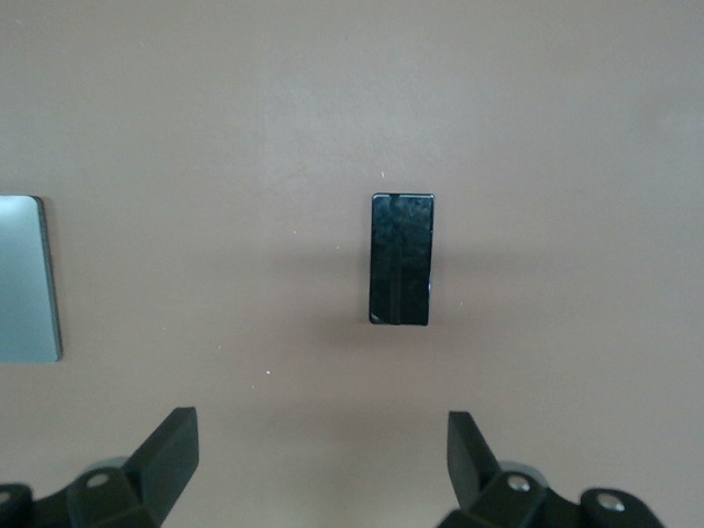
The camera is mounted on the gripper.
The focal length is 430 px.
* **the spot at pixel x=134, y=436 depth value (inches):** 22
* **Distance (the spot at pixel x=678, y=240, the spot at pixel x=399, y=283) (inches):** 13
* **the spot at pixel x=438, y=42 range from camera (inches):** 18
* **the spot at pixel x=498, y=90 distance to camera (inches):** 19
* **spatial distance the spot at pixel x=549, y=470 to the spot at pixel x=498, y=90 (inches):** 19
* **distance camera to the spot at pixel x=587, y=270 (inches):** 20
* **the spot at pixel x=587, y=270 → the spot at pixel x=438, y=42 length (inches):** 12
* **range to the spot at pixel x=549, y=470 (inches):** 22
